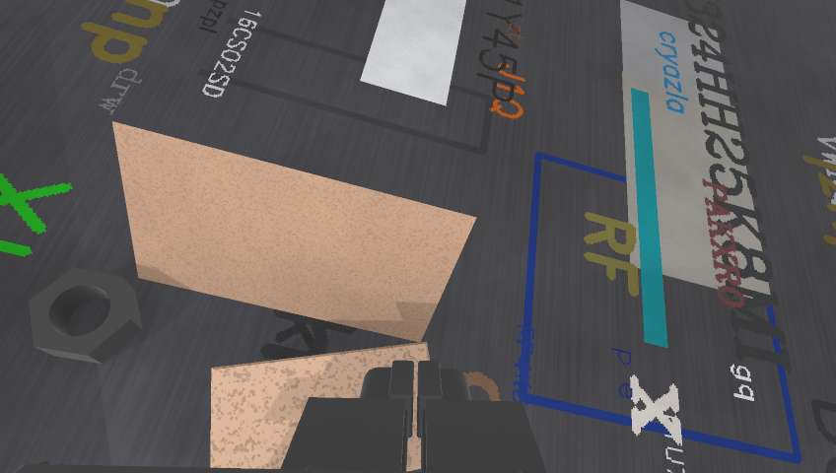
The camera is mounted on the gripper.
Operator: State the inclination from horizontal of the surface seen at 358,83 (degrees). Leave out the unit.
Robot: 0
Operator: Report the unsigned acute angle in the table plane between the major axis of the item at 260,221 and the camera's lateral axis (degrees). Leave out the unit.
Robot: 10
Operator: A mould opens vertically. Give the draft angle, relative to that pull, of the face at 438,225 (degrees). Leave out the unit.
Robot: 22
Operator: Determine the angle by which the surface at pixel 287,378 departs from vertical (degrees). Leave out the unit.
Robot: 90
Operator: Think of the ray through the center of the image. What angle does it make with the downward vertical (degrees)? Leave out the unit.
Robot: 29
